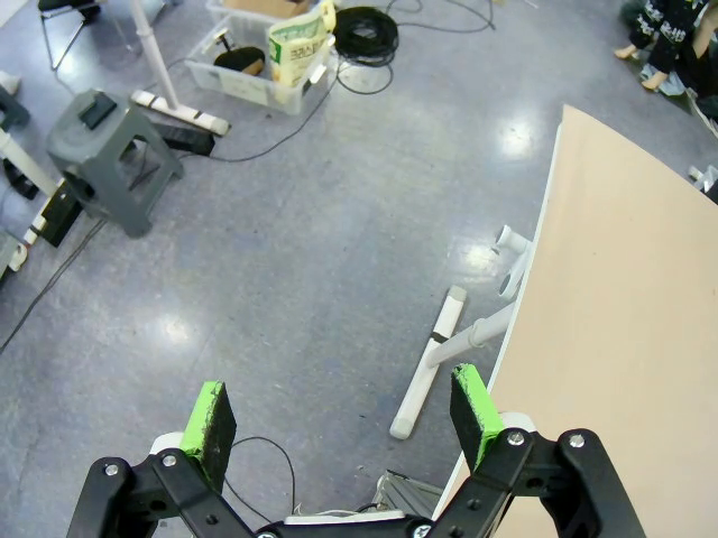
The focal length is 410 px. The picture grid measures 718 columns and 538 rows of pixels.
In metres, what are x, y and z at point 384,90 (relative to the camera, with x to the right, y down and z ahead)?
(0.110, -0.792, 1.623)

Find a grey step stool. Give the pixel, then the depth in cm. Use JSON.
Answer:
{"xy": [111, 157], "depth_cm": 108.6}

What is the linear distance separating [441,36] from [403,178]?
0.923 meters

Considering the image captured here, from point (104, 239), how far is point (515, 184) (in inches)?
64.30

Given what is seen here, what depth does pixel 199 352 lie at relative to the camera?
1.257 m

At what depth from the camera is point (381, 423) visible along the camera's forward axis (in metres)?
1.218

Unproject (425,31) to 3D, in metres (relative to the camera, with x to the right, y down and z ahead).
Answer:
(0.337, -1.223, 1.778)

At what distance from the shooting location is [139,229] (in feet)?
4.499

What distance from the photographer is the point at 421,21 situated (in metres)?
1.807

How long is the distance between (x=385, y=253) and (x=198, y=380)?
0.760 metres

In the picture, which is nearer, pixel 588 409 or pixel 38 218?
pixel 588 409

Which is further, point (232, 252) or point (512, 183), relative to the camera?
point (512, 183)

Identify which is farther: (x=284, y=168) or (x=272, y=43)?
(x=284, y=168)

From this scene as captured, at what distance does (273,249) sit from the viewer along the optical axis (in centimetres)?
137.5

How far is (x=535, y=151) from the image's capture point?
157.5 cm

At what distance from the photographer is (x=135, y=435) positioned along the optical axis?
1.156 m

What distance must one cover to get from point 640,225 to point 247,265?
1180 mm

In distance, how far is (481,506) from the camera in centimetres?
7.4

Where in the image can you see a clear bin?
(265,68)
